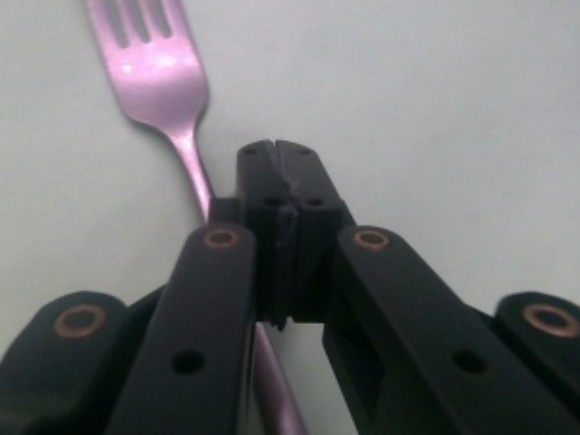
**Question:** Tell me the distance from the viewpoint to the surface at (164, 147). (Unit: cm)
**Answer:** About 10.8 cm

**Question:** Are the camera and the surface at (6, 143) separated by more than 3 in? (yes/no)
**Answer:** Yes

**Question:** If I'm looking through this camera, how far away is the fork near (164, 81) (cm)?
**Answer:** About 10.9 cm

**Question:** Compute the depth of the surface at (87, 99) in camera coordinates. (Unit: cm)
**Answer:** About 10.4 cm

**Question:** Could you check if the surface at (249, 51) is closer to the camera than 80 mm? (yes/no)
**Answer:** No

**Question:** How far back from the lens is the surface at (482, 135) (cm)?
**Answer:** About 13.4 cm

